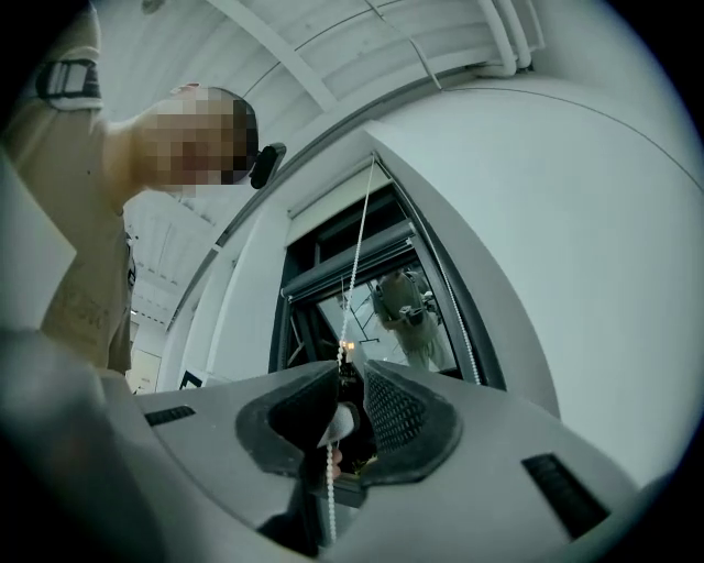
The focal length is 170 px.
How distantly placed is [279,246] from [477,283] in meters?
1.074

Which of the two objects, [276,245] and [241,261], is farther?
[276,245]

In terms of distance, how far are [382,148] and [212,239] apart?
1898 millimetres

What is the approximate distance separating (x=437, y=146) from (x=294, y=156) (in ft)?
3.694

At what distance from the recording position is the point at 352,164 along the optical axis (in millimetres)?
1048

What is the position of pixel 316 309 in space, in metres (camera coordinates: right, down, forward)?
(-0.211, 0.183, 1.048)

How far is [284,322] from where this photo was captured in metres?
0.808

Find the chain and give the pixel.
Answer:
[356,256]

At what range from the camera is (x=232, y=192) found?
1338 mm

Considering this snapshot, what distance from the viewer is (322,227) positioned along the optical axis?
1.379 meters

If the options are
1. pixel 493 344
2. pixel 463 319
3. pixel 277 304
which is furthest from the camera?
pixel 277 304

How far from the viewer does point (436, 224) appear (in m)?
0.439

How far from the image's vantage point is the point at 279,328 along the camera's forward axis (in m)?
0.792

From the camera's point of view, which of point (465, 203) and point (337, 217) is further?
point (337, 217)

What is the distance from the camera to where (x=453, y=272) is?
416mm

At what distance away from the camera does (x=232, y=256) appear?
1.631 meters

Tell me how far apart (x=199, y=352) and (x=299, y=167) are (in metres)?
1.698

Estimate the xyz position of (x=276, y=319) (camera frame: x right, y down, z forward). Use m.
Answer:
(-0.372, 0.197, 0.804)

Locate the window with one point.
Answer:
(374, 297)
